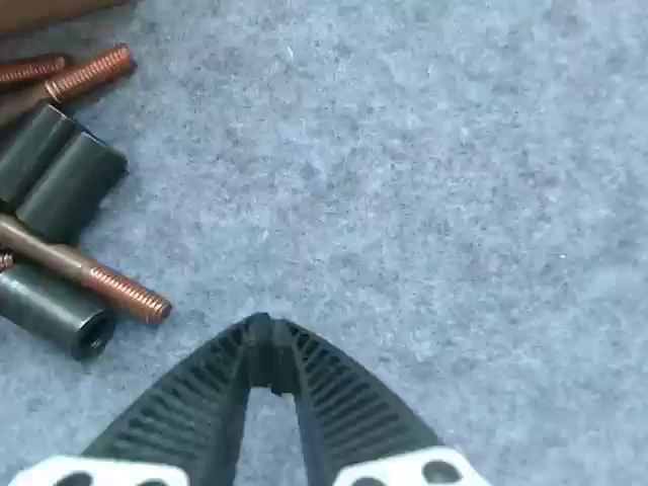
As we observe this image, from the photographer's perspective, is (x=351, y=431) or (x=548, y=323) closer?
(x=351, y=431)

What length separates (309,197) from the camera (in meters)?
0.15

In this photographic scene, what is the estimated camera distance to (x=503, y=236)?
136 millimetres

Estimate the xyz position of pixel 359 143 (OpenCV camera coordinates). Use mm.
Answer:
(9, -32, 146)

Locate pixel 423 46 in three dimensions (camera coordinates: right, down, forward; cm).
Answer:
(3.0, -6.3, 14.8)

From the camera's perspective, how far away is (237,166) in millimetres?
151

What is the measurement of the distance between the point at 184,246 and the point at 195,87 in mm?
55

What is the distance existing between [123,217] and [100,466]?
0.320 ft

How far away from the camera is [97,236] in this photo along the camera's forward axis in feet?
0.51

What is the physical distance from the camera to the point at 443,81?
5.71 inches

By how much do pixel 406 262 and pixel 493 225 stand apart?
0.03 meters

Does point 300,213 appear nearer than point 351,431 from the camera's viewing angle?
No

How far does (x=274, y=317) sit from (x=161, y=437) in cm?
6.3

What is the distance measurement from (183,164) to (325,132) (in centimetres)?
4.9

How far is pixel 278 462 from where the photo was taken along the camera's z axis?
5.46 inches

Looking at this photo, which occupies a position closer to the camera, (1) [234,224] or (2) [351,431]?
(2) [351,431]

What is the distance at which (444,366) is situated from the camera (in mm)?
135

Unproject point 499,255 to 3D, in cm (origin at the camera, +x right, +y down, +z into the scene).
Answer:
(5.0, 0.4, 13.5)

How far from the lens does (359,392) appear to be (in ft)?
0.32

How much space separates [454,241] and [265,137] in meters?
0.07

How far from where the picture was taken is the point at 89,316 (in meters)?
0.14
